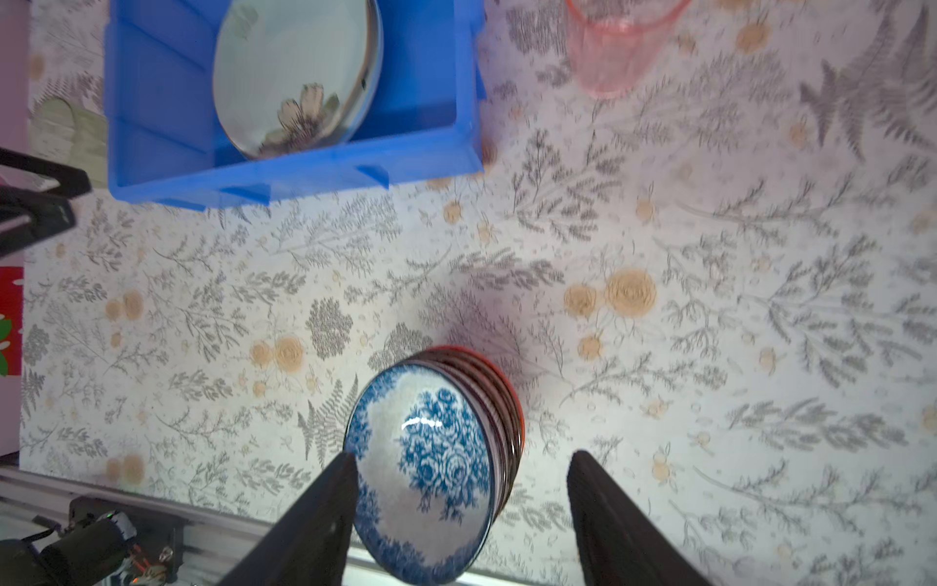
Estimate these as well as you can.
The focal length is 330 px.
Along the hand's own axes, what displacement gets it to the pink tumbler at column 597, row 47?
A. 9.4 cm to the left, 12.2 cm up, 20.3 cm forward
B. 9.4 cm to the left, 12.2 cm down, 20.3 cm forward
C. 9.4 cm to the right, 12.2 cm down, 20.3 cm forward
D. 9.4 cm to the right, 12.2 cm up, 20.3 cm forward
D.
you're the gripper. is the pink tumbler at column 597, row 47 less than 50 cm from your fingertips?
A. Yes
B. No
A.
